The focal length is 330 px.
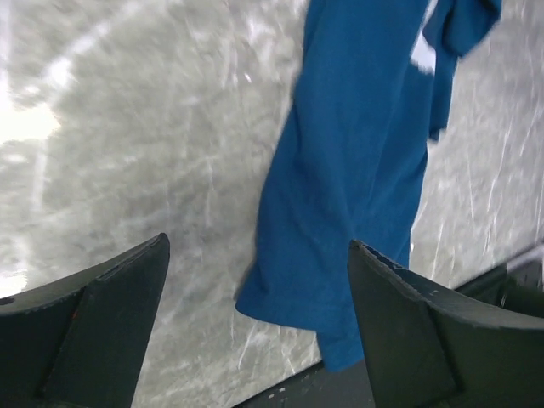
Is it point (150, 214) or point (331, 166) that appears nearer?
point (150, 214)

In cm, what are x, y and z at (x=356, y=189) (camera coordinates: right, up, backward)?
(7.7, 1.5, -29.9)

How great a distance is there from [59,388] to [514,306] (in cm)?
50.6

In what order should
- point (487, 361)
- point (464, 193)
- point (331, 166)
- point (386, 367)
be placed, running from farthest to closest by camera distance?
point (464, 193) → point (331, 166) → point (386, 367) → point (487, 361)

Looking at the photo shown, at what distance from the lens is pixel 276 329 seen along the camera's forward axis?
11.11 inches

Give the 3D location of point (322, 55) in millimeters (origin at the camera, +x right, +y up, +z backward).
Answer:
(40, 118, -259)

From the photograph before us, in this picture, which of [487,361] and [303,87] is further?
[303,87]

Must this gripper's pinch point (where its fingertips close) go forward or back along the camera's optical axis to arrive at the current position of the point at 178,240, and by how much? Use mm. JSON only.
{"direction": "forward", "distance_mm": 85}

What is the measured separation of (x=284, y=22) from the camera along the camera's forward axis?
259 millimetres

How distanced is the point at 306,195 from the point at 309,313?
0.102 metres

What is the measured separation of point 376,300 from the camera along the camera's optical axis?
10.9cm

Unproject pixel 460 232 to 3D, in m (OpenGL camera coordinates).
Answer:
(0.229, -0.032, -0.399)

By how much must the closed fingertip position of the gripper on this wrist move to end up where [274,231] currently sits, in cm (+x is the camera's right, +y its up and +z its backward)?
(0.9, -0.2, -11.2)

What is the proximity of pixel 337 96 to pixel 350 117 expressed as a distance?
0.022 metres

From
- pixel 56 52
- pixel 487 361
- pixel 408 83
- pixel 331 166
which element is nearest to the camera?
pixel 487 361

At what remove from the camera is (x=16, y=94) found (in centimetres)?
18.3

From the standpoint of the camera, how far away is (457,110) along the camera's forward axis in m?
0.376

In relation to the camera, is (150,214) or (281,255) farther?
(281,255)

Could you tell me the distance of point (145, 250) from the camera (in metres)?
0.123

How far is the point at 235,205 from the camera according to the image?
25.4cm

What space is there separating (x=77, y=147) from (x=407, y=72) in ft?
0.938

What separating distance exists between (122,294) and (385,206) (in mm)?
272

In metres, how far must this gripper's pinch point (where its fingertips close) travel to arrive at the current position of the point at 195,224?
0.103

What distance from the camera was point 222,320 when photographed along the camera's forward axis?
256mm

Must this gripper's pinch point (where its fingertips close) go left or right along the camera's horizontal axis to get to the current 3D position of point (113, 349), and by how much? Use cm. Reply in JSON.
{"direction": "left", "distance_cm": 4.1}

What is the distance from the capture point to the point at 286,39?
26.1 cm

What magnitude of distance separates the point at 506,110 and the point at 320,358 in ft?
1.275
